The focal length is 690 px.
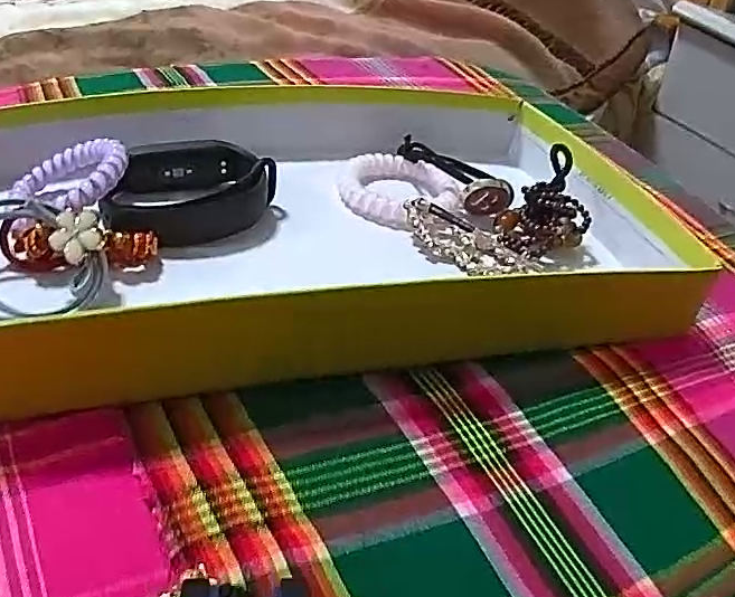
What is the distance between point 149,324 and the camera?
15.9 centimetres

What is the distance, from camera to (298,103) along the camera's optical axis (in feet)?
0.990

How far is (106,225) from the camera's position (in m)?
0.226

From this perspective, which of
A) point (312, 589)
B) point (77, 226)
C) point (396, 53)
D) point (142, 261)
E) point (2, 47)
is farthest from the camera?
point (396, 53)

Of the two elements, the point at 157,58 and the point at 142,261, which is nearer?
the point at 142,261

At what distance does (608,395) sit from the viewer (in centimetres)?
21.6

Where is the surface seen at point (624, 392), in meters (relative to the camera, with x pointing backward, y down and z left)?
(-0.218, 0.028, -0.087)

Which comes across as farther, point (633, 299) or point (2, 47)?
point (2, 47)

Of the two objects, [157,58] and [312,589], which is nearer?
[312,589]

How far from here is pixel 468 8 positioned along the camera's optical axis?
829 millimetres

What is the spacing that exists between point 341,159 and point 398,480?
0.597ft

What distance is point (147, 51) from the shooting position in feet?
2.013

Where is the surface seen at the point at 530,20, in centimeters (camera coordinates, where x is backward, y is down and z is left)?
(-85.1, -37.4, -22.6)

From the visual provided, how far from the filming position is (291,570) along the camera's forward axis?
0.143 m

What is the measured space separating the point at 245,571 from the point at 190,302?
0.065 metres

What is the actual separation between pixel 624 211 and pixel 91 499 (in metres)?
0.244

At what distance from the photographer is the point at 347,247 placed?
0.250m

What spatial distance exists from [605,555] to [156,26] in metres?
0.668

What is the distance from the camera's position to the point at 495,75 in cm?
49.6

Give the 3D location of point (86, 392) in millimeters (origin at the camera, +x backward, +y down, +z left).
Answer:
(-164, 23, 71)

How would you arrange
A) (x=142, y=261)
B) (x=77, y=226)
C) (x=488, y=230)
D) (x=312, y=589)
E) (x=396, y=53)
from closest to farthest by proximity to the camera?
(x=312, y=589)
(x=77, y=226)
(x=142, y=261)
(x=488, y=230)
(x=396, y=53)

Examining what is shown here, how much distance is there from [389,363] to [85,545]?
101mm

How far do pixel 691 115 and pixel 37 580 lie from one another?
3.136 feet
